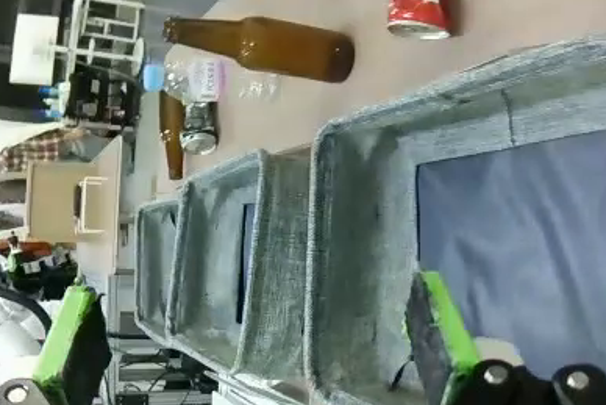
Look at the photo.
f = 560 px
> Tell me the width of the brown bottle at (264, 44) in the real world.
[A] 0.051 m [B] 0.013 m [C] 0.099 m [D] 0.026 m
[A]
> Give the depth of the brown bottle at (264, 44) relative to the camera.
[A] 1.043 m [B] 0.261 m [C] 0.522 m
[C]
